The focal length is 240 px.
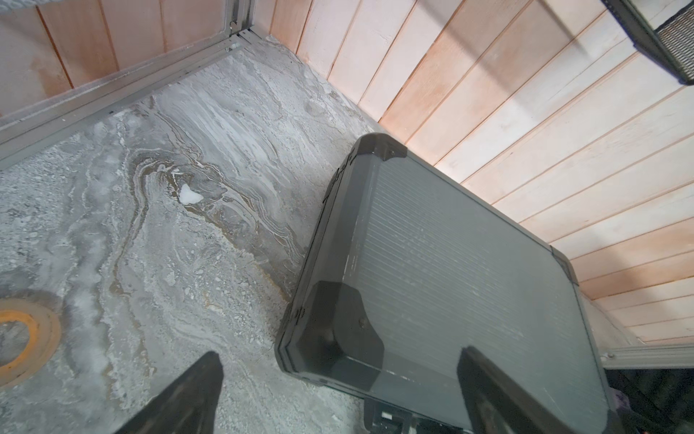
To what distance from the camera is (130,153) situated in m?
0.23

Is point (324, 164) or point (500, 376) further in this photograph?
point (324, 164)

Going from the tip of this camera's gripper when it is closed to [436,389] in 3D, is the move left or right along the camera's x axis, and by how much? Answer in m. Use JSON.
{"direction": "right", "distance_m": 0.060}

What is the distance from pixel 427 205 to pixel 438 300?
0.08m

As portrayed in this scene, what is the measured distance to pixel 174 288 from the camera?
0.20 m

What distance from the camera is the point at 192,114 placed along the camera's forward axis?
273mm

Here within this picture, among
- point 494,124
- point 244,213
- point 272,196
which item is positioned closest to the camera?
point 244,213

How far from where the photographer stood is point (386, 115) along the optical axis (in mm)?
436

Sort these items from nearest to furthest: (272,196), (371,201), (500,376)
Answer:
1. (500,376)
2. (371,201)
3. (272,196)

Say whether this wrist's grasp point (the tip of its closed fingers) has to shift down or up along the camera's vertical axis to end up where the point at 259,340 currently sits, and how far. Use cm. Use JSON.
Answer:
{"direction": "down", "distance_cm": 4.4}

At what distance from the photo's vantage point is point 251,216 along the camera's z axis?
0.825 ft

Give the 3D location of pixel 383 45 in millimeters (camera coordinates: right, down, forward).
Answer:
(63, -247, 361)

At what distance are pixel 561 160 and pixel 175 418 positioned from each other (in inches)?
21.38

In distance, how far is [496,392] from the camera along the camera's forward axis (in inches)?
2.83

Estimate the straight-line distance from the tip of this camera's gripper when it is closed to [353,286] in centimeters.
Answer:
6.3

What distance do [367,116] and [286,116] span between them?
15.3 cm

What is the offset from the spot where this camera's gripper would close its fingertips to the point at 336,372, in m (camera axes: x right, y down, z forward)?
(-0.003, 0.029, 0.042)

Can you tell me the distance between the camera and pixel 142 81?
26.4cm

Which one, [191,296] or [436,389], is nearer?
[436,389]

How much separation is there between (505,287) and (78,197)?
371 mm

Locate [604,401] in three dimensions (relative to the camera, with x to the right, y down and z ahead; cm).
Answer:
(24.4, 15.4, 22.3)

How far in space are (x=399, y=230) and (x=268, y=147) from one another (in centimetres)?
19.5

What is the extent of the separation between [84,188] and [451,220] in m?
0.32

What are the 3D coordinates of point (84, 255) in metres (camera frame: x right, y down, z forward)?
(-0.192, 0.023, 0.181)

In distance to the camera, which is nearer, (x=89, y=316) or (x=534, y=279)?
(x=89, y=316)

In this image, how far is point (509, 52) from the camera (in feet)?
1.06

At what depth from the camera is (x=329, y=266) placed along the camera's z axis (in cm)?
16.3
